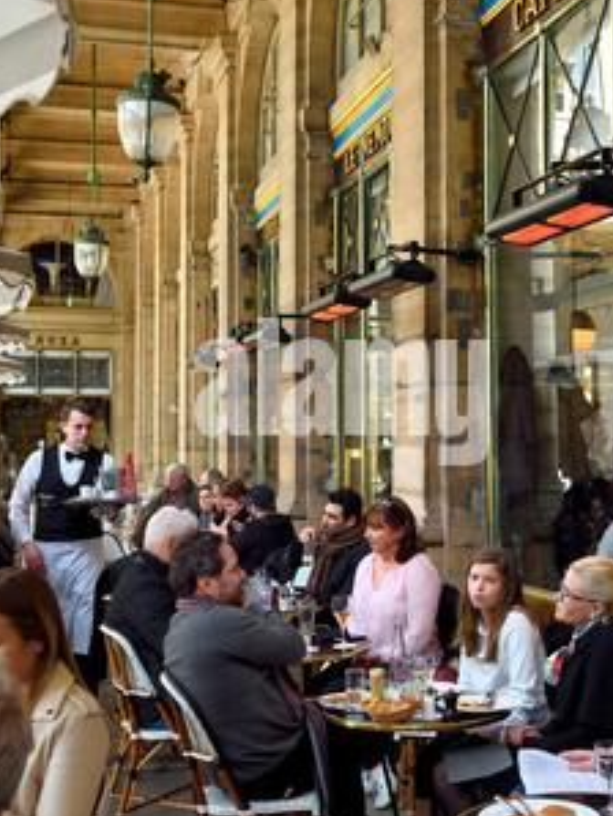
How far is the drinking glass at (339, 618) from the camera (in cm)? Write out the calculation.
Edge pixels: (341, 594), (341, 636)
Actual span ≈ 24.0 cm
Span in the image = 636 − 594 = 42 px
Focal length ≈ 1100 px
Depth = focal length × actual span / span in the image = 1100 × 24.0 / 42 = 628.6 cm
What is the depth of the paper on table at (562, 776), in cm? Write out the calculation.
Edge pixels: (519, 780), (606, 778)
Actual span ≈ 25.3 cm
Span in the image = √((606 − 519)² + (780 − 778)²) = 87 px
Depth = focal length × actual span / span in the image = 1100 × 25.3 / 87 = 319.9 cm
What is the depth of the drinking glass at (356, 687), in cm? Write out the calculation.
Edge pixels: (356, 665), (356, 708)
Actual span ≈ 17.7 cm
Span in the image = 708 − 665 = 43 px
Depth = focal length × actual span / span in the image = 1100 × 17.7 / 43 = 452.8 cm
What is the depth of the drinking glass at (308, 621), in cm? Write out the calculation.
Edge pixels: (307, 597), (308, 650)
Actual span ≈ 29.4 cm
Span in the image = √((308 − 307)² + (650 − 597)²) = 53 px
Depth = focal length × actual span / span in the image = 1100 × 29.4 / 53 = 610.2 cm
